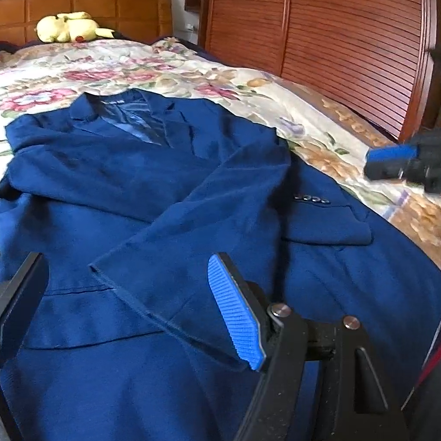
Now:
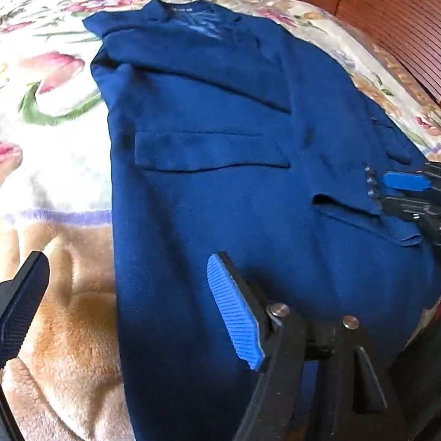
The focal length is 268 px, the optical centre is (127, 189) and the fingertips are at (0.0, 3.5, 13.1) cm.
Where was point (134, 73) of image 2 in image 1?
[32, 208]
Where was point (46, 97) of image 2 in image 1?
out of view
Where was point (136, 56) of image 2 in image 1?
[38, 184]
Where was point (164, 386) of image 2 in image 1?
out of view
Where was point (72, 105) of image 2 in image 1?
out of view
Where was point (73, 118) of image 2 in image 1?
out of view
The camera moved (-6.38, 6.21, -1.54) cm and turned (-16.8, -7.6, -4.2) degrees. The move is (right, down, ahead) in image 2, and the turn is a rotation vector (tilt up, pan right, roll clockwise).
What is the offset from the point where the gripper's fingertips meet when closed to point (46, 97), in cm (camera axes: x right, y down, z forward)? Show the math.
Same point in image 1: out of view, so can't triangulate
Depth ~ 26.9 cm
Right of the camera ~ -8.8 cm
Down from the camera ~ -10.0 cm
Offset = (right, down, depth) - fingertips = (-8.8, -10.0, 26.9) - (0.0, 3.5, 13.1) = (-8.8, -13.5, 13.8) cm
Between the fingers? no
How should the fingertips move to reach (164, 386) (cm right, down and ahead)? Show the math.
Same point in image 1: out of view, so can't triangulate
Depth ~ 8.8 cm
Right of the camera ~ 1.5 cm
Down from the camera ~ 8.1 cm
Offset = (right, down, depth) - fingertips = (1.5, 8.1, 8.8) - (0.0, 3.5, 13.1) = (1.5, 4.6, -4.3) cm
Between the fingers? no
